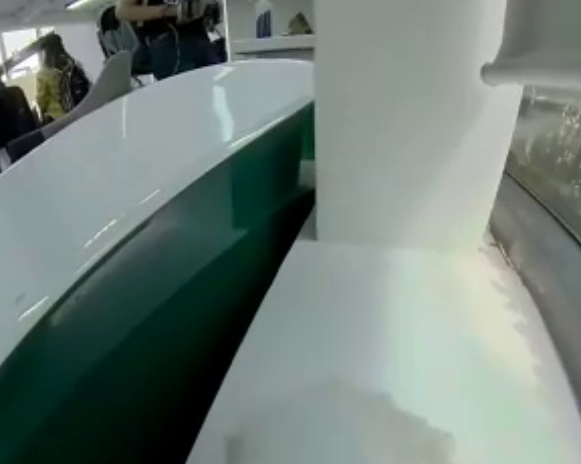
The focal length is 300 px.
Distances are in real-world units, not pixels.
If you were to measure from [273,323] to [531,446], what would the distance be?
0.210 m

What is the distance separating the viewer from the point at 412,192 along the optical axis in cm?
31.0

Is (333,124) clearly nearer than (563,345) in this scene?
No

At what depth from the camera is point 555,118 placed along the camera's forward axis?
48.3cm

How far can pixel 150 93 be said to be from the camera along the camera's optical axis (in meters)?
0.817

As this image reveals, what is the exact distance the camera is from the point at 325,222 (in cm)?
34.8

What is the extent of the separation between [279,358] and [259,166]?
9.22 inches

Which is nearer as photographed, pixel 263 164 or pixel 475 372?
pixel 475 372

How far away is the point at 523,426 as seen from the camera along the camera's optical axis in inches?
5.29

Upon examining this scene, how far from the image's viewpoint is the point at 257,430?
157 millimetres

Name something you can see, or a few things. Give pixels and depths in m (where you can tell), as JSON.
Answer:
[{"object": "ledge", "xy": [390, 323], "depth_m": 0.231}, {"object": "white post", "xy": [414, 21]}]

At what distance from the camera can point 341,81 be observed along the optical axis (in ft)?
0.952

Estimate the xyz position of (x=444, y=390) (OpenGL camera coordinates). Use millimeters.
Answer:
(104, -100, -168)

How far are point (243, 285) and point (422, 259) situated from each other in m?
0.204

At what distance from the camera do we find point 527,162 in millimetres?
524

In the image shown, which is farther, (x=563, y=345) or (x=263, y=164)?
(x=263, y=164)

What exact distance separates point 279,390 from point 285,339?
0.047 m

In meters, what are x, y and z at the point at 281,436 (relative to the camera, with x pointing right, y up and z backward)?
(-0.008, -0.117, -0.151)
